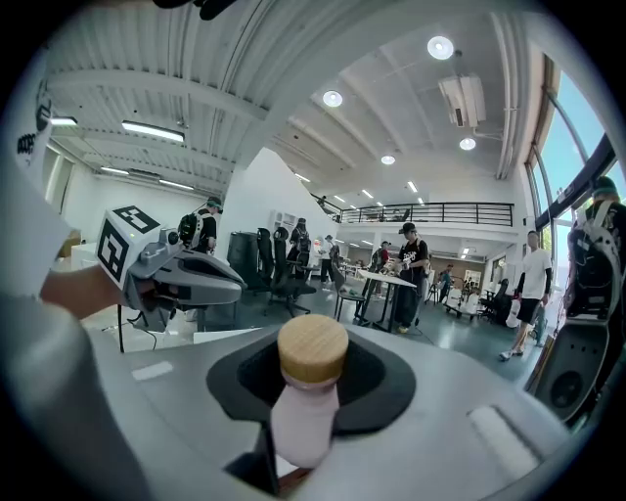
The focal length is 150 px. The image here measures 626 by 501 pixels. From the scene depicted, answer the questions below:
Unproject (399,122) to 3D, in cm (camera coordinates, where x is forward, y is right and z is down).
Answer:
(377.7, 301.0, -443.3)

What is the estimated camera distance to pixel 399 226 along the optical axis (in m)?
5.331

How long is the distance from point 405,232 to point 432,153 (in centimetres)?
575.6

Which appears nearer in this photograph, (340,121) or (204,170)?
(204,170)

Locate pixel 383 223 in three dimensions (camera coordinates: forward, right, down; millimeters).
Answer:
(5814, 2958, -1087)

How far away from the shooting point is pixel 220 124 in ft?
5.298

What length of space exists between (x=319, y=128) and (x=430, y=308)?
734.4 centimetres

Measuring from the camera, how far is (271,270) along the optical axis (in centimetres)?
227.2

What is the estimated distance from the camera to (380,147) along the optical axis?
5313 millimetres

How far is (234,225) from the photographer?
9.348 ft

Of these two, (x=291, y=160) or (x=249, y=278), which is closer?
(x=249, y=278)

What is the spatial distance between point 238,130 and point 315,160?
5980mm

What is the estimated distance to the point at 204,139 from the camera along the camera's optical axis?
1.913 meters

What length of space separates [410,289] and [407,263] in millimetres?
414

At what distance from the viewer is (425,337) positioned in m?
1.668

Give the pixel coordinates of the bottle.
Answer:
[304, 420]

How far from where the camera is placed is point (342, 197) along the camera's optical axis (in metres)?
9.021

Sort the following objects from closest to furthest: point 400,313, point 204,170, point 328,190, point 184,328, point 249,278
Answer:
point 184,328, point 400,313, point 249,278, point 204,170, point 328,190
